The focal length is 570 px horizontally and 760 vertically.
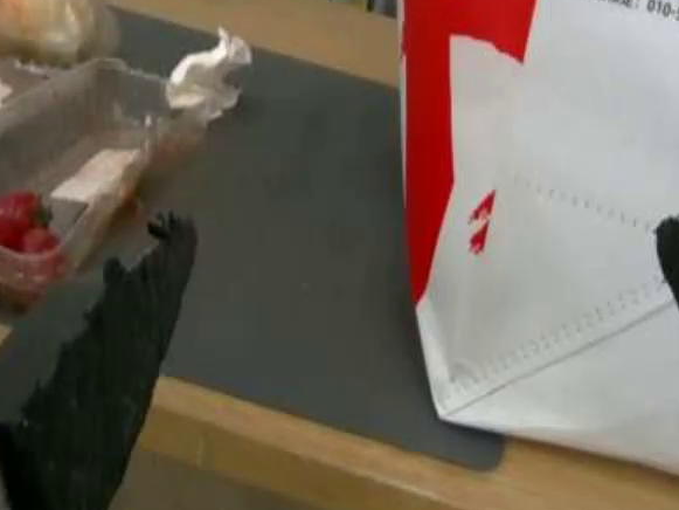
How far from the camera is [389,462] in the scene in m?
0.271

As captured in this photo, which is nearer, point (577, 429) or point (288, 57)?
point (577, 429)

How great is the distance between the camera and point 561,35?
21.5cm

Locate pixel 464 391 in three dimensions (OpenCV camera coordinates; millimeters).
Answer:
(62, 50, 275)

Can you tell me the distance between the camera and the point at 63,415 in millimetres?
87

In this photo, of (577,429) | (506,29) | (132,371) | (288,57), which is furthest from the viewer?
(288,57)

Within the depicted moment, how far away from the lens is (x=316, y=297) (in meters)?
0.344

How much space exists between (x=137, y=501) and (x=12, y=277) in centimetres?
93.2

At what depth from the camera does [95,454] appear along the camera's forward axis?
0.307 feet

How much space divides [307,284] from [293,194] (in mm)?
84

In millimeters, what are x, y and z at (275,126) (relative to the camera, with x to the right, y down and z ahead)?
(-54, -82, 490)

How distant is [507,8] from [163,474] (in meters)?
1.103

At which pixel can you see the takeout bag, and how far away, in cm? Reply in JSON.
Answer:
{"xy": [664, 48], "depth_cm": 20.4}

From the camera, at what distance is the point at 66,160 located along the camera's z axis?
384mm

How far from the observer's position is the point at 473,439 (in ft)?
0.933

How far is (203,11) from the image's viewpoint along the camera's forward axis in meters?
0.685

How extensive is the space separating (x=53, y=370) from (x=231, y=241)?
0.930 ft

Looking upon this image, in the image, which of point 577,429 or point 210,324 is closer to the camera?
point 577,429
